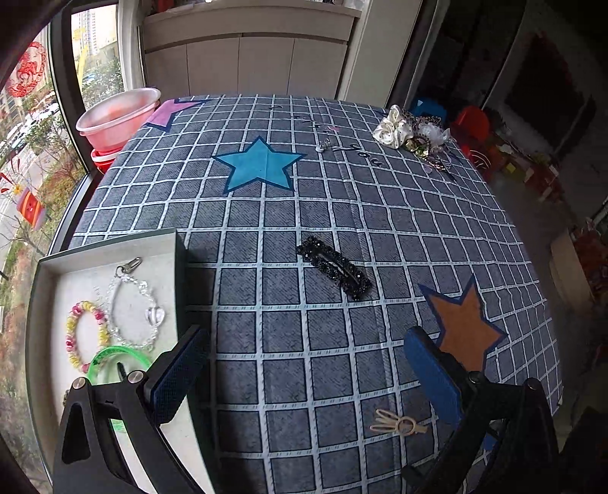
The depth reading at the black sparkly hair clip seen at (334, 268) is 22.3 centimetres.
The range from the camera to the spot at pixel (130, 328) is 16.0 centimetres.
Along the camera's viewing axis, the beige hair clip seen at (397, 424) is 15.5 centimetres out.
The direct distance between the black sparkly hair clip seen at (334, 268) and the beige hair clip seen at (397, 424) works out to 15.9 centimetres.
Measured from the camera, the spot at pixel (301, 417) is 15.6 centimetres away.
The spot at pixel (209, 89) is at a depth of 97.9 centimetres.
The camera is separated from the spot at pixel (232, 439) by 13.7 centimetres.
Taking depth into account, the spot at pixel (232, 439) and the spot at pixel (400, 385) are 15.0 centimetres apart.
